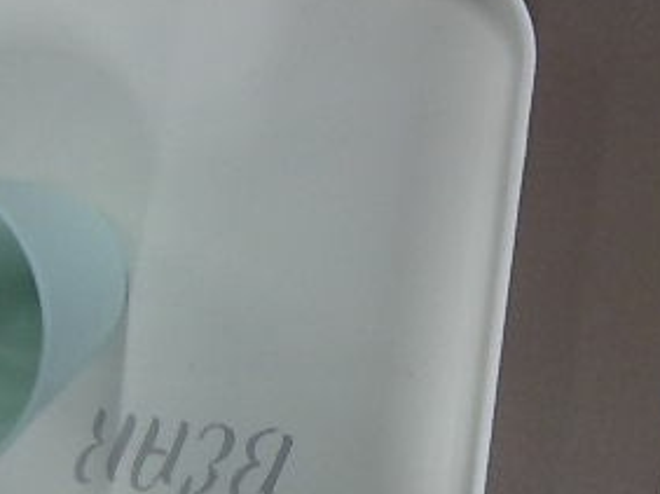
range to the surface at column 424, row 80:
311 millimeters.
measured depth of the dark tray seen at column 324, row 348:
Not visible.
viewer distance to the tray seen at column 319, row 221:
320 millimeters.
